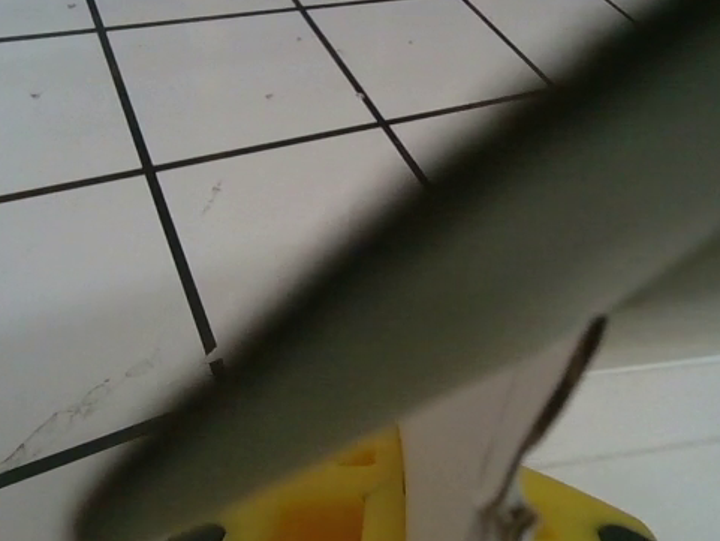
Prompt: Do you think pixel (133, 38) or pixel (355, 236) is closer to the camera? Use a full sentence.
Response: Out of pixel (133, 38) and pixel (355, 236), closest to the camera is pixel (355, 236).

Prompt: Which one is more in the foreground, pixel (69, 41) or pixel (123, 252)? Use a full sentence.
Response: Out of pixel (69, 41) and pixel (123, 252), closest to the camera is pixel (123, 252).

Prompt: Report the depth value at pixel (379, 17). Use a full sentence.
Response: Pixel (379, 17) is at a depth of 31.6 centimetres.

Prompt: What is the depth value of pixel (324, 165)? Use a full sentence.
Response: Pixel (324, 165) appears at a camera distance of 23.9 centimetres.

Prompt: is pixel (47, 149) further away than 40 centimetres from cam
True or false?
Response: false

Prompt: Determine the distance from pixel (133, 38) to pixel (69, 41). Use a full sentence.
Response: The real-world distance between pixel (133, 38) and pixel (69, 41) is approximately 2.7 centimetres.

